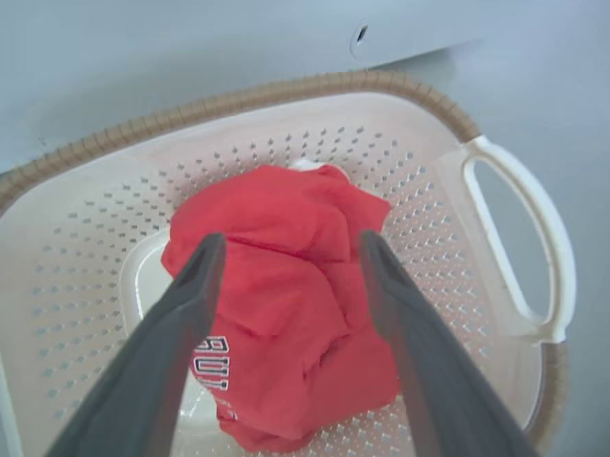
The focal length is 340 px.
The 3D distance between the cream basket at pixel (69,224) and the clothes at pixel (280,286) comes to 5.6 inches.
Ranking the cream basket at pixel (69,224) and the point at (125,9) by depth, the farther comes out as the cream basket at pixel (69,224).
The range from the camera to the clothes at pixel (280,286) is 8.6 inches.
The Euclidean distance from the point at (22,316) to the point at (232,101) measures 6.7 inches.
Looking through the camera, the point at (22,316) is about 7.3 inches away.
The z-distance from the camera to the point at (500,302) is 8.4 inches.
